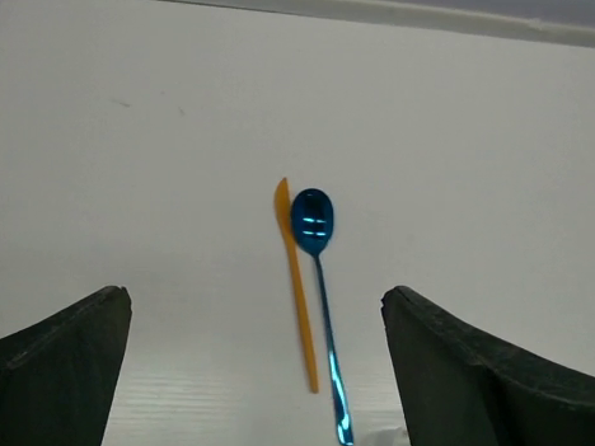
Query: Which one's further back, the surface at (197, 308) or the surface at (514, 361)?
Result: surface at (197, 308)
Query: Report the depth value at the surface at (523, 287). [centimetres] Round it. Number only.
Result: 45
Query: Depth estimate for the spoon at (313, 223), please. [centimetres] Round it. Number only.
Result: 42
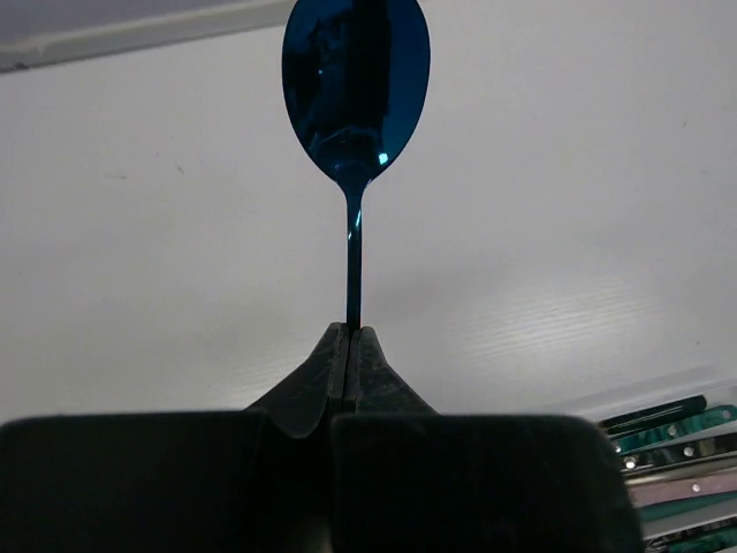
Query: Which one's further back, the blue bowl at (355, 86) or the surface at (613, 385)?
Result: surface at (613, 385)
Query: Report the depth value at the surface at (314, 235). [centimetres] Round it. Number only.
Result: 39
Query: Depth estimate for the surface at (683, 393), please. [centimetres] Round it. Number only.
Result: 36
